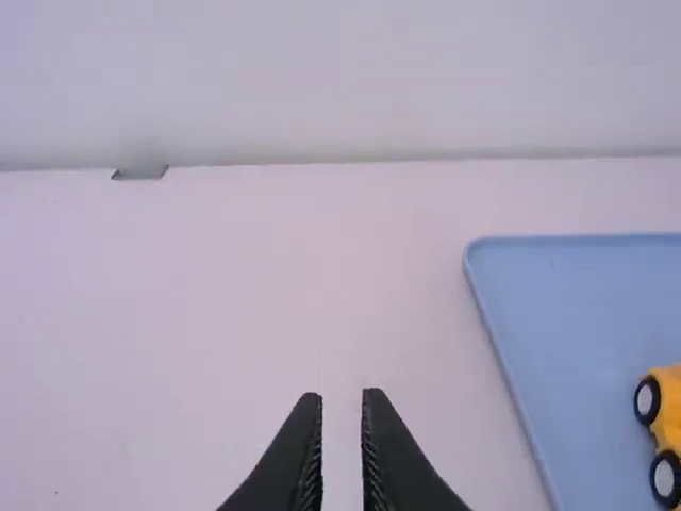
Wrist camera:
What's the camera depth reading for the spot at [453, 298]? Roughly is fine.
I'd estimate 35 cm.
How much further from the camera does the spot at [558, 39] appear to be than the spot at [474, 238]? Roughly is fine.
7 cm behind.
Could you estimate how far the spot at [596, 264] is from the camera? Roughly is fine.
38 cm from the camera.
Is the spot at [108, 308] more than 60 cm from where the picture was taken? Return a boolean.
false
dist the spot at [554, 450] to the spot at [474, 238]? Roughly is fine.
Straight line: 22 cm.
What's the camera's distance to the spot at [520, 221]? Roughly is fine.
Around 44 cm.
